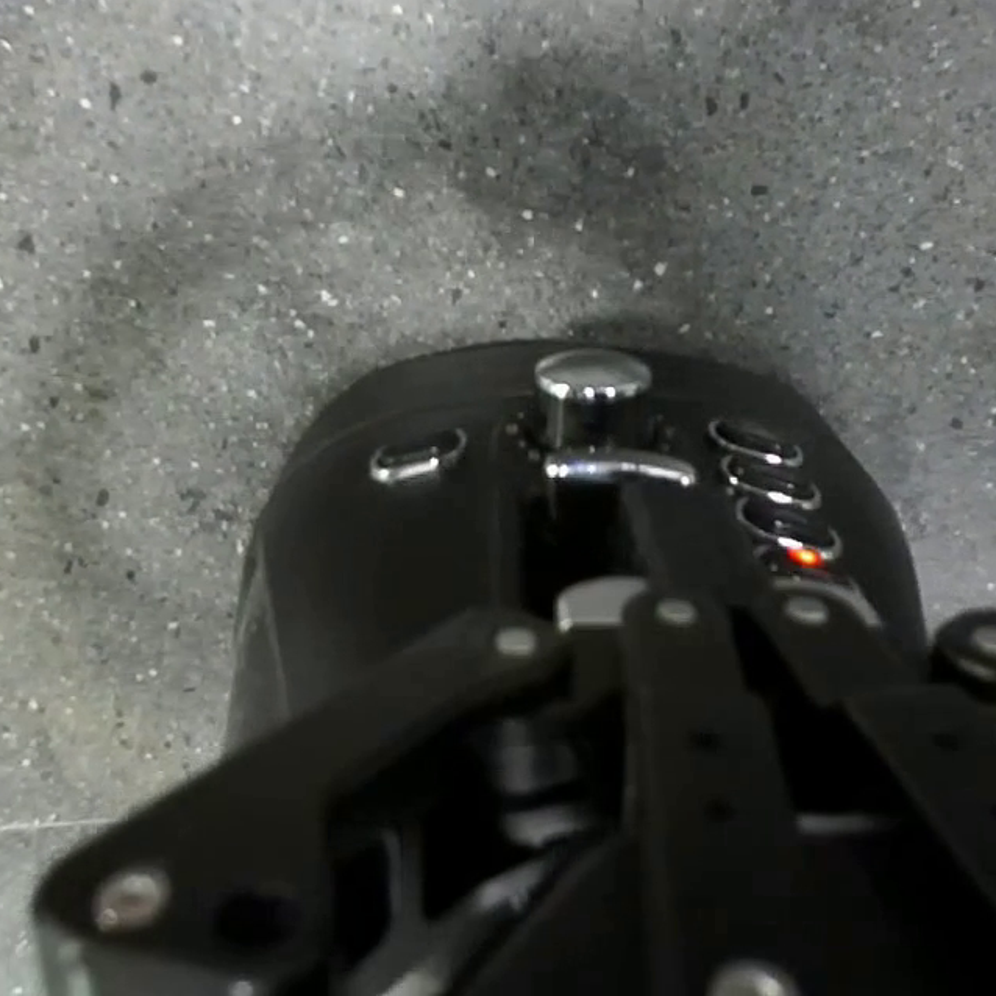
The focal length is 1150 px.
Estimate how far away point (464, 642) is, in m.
0.119
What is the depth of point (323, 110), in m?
0.261
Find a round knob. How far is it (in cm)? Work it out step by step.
Pixel: (595, 381)
Edge pixels: (541, 399), (644, 395)
Apparent span = √((644 − 541)² + (399 − 395)²) = 103 px
True span ≈ 2.0 cm
Depth = focal length × true span / apparent span = 1150 × 2.0 / 103 = 22.3 cm
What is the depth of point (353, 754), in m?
0.101
